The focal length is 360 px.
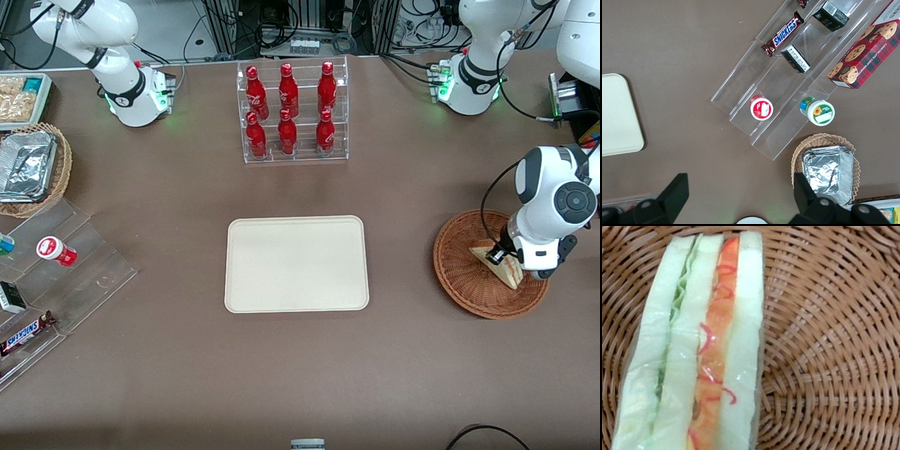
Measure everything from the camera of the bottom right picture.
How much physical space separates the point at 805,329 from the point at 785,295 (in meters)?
0.023

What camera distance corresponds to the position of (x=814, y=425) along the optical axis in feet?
0.713

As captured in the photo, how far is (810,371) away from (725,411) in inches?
3.91

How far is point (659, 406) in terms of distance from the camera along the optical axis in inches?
4.75

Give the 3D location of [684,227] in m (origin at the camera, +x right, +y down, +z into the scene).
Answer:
(-0.037, -0.060, 0.195)

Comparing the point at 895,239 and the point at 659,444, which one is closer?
the point at 659,444

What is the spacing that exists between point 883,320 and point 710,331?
0.112 metres

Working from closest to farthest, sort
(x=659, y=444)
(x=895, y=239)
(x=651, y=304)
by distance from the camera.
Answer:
(x=659, y=444)
(x=651, y=304)
(x=895, y=239)

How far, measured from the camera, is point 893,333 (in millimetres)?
207

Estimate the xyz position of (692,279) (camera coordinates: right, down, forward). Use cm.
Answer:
(-2.5, -2.5, 15.0)

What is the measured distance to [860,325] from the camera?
8.04 inches

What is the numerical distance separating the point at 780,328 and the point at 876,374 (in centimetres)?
6.0

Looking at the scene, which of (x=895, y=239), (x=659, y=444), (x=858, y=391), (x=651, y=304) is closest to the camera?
(x=659, y=444)

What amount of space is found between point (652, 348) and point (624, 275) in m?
0.084

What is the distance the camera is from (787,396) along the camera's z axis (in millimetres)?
215

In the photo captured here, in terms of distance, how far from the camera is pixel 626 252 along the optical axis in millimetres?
196

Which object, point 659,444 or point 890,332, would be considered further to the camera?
point 890,332

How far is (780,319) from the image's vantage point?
207mm

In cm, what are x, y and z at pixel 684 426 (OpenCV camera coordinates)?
(-2.2, 2.9, 11.7)

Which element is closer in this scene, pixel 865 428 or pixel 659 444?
pixel 659 444

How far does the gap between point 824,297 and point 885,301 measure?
1.28 inches

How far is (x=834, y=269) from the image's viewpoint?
0.654 ft

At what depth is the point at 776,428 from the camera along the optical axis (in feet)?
0.717
